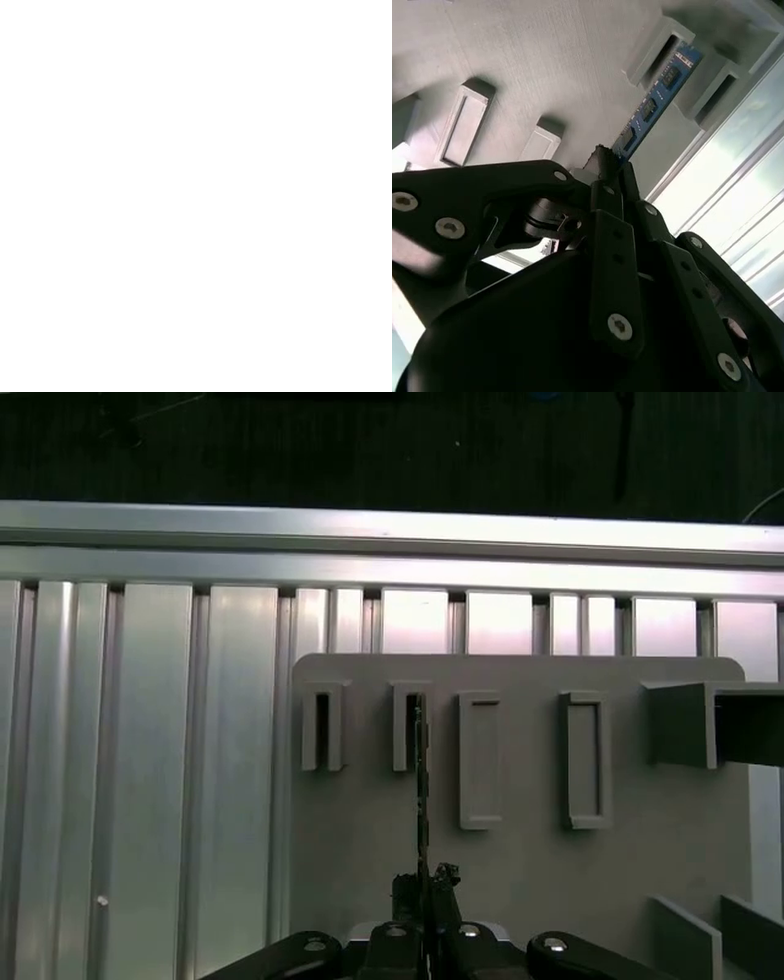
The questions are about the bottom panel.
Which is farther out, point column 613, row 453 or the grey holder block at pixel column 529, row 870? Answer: point column 613, row 453
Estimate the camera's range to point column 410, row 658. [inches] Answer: 8.6 inches
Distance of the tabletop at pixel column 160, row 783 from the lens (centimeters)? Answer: 21.8 centimeters
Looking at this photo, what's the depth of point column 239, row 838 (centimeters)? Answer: 21.8 centimeters
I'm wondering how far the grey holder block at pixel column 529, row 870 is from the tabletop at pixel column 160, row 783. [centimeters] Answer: 17.0 centimeters
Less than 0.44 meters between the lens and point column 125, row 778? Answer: yes
